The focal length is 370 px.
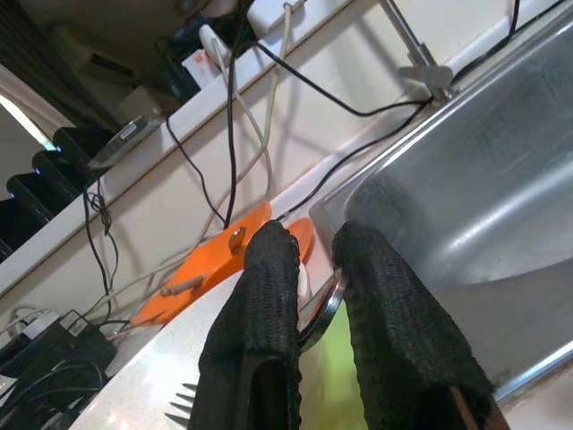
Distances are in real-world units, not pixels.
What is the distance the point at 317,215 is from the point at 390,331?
417 mm

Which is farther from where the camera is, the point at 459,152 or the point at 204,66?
the point at 204,66

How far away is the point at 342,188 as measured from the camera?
0.50 metres

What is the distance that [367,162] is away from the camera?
1.682ft

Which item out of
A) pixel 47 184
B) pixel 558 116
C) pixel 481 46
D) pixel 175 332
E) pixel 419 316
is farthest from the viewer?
pixel 47 184

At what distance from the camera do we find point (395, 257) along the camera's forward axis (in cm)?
8.0

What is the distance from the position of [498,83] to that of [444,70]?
7.2cm

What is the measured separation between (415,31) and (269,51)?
0.743 ft

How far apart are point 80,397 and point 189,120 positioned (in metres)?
0.41

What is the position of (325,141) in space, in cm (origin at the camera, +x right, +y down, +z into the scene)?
(5.9, -11.9, 58.6)

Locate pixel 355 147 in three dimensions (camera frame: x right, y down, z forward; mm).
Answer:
(106, -109, 575)

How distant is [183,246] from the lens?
619 mm

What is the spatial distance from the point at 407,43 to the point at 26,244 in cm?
66.2

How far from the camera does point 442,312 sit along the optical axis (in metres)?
0.07

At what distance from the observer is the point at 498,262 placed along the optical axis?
44.3 centimetres

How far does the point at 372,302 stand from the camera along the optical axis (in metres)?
0.07

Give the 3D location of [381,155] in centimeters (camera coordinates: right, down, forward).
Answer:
(12.8, -8.3, 50.2)

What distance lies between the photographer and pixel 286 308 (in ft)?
0.22

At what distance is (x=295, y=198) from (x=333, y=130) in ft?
0.41

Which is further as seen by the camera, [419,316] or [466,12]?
[466,12]

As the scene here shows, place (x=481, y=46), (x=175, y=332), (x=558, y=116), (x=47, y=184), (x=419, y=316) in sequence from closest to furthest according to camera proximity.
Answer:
(x=419, y=316) < (x=175, y=332) < (x=558, y=116) < (x=481, y=46) < (x=47, y=184)

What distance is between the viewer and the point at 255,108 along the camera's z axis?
0.57 m
